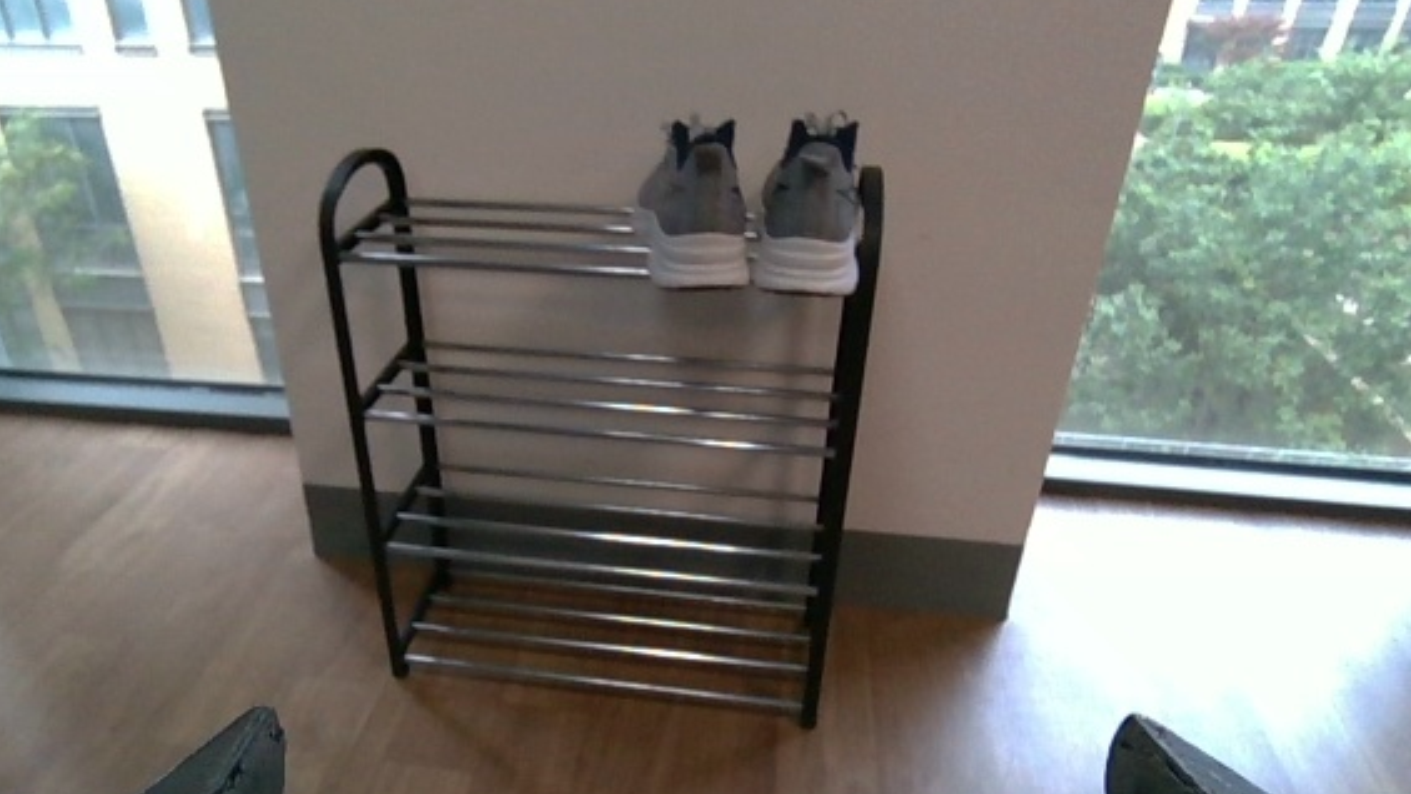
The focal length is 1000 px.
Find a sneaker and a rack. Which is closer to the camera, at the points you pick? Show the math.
Sneaker: at (690, 200), depth ≈ 80.1 cm
Rack: at (578, 568), depth ≈ 123.0 cm
Comparison: 80.1 < 123.0
Closer: sneaker
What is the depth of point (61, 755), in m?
1.036
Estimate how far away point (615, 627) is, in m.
1.185
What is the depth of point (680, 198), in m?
0.804
